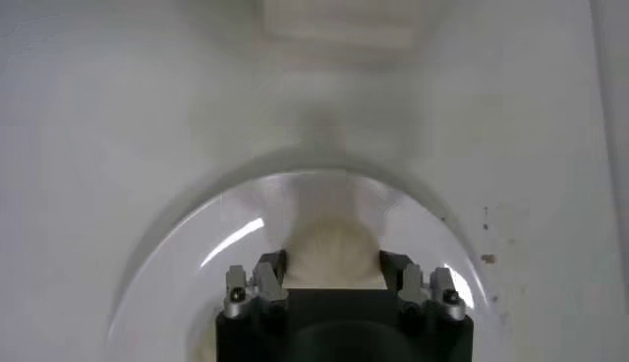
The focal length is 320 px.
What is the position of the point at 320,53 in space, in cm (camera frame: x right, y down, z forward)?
(0.2, -11.7, 29.3)

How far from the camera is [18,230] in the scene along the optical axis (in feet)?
0.824

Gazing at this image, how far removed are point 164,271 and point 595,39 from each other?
472 mm

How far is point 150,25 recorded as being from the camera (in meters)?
0.276

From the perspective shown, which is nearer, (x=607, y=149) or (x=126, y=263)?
(x=126, y=263)

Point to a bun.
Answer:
[334, 254]

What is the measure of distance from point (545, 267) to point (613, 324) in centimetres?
9.0

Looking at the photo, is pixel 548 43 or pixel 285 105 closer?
pixel 285 105

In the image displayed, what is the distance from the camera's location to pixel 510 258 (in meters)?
0.305

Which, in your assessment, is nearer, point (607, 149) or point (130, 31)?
point (130, 31)

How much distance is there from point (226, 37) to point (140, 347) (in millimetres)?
265

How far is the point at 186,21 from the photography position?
280 millimetres

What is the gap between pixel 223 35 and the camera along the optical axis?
0.283 m

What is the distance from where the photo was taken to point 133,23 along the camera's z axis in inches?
10.78

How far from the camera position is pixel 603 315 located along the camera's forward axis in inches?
12.37

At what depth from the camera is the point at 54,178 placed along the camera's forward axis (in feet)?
0.843

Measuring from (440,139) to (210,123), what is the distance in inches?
8.28

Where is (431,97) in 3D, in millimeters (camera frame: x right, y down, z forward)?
(108, -80, 305)
